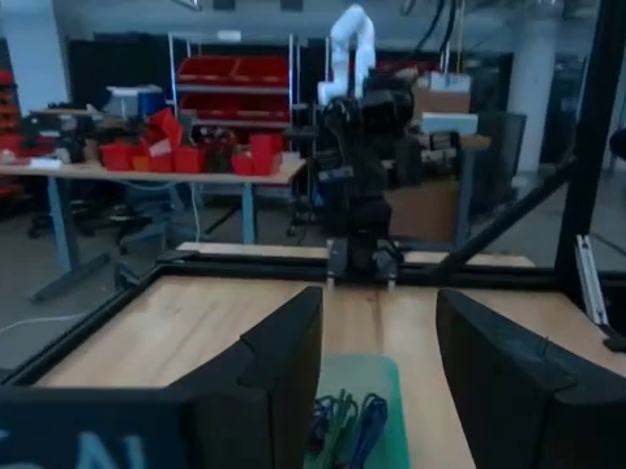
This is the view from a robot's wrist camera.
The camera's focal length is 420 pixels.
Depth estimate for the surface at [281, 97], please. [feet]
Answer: 13.4
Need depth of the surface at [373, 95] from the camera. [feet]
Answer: 1.7
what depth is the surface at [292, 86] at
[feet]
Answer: 13.6
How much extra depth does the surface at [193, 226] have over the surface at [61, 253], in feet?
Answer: 2.0
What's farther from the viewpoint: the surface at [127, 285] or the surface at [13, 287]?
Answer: surface at [13, 287]
